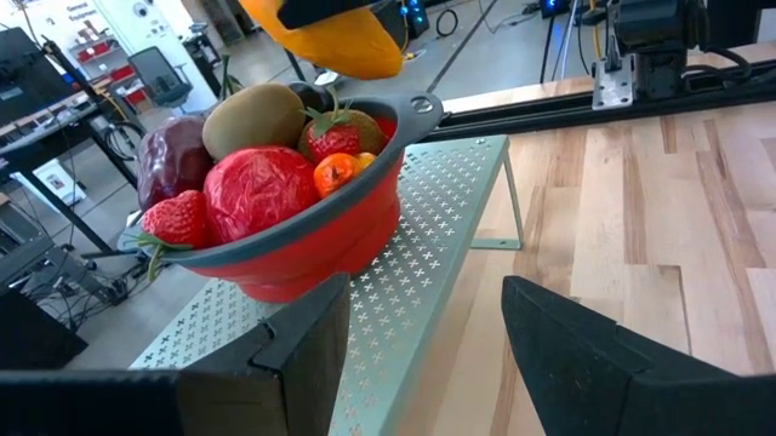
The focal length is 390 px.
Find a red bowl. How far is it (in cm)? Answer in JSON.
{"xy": [303, 247], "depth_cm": 21.9}
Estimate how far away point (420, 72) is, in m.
3.714
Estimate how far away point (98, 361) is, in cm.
209.4
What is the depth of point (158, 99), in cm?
456.9
